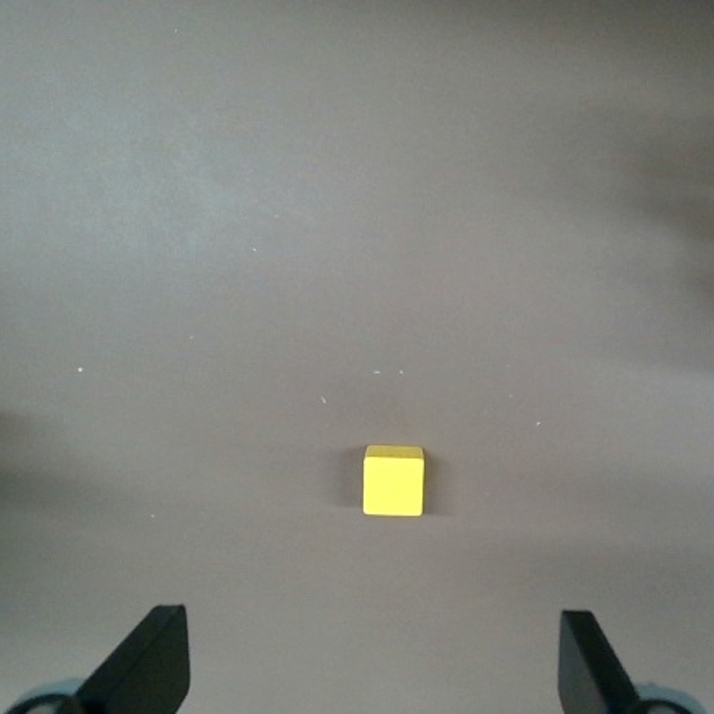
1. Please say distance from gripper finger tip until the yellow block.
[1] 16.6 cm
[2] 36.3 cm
[2] 36.3 cm
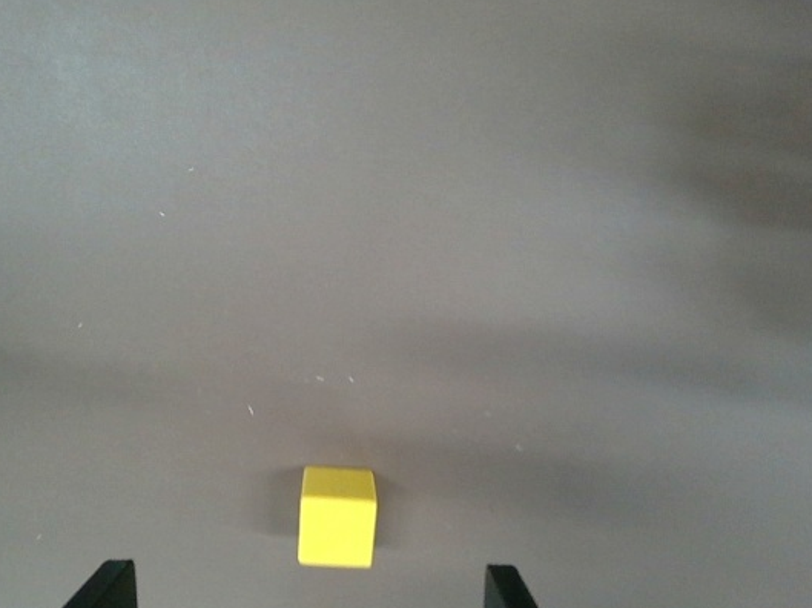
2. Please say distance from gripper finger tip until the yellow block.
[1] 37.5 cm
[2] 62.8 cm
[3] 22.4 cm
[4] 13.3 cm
[3] 22.4 cm
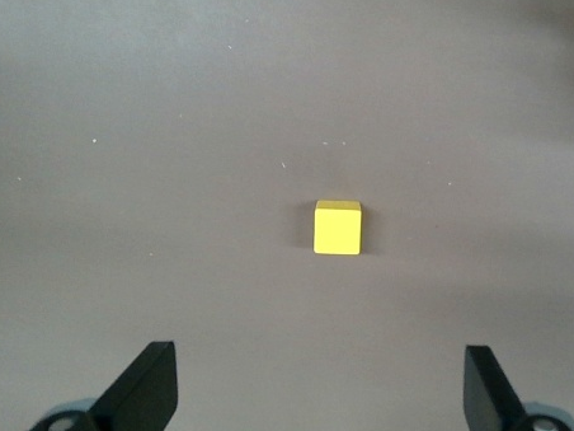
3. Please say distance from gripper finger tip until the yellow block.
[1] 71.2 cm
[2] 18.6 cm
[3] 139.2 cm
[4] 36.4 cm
[4] 36.4 cm
